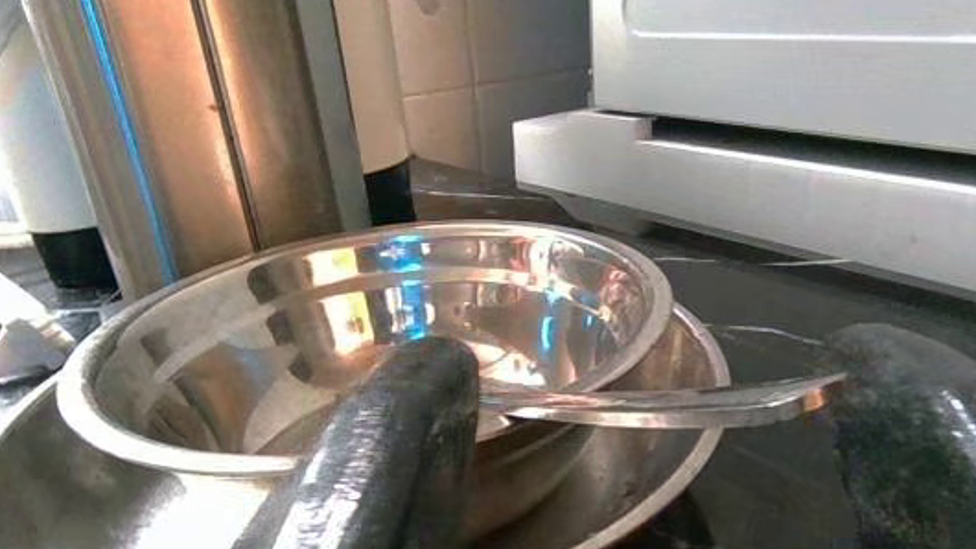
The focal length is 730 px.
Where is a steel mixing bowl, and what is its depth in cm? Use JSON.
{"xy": [216, 374], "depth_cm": 19.9}
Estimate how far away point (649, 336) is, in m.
0.159
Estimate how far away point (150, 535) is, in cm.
16.8
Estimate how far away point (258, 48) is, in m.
0.270
